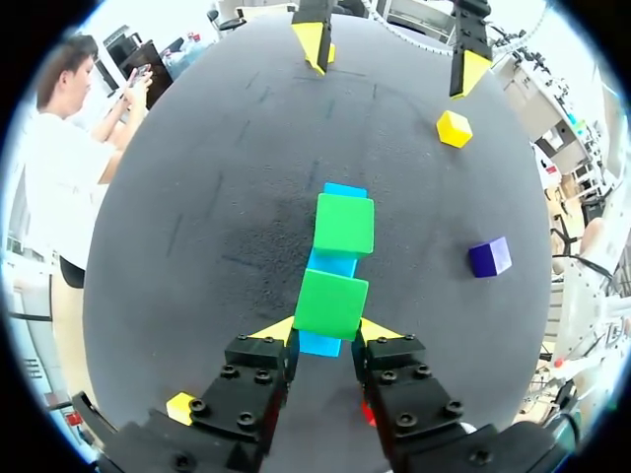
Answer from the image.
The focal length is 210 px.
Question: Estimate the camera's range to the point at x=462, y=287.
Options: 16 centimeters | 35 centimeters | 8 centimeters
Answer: 16 centimeters

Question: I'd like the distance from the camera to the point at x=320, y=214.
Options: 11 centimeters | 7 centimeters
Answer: 11 centimeters

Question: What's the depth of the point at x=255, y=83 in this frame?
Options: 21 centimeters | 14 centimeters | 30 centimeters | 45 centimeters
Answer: 21 centimeters

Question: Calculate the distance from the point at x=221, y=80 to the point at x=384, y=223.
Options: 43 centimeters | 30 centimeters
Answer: 30 centimeters

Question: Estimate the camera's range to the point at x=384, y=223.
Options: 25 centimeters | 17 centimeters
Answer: 17 centimeters

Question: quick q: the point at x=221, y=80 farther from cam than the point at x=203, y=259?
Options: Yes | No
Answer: Yes

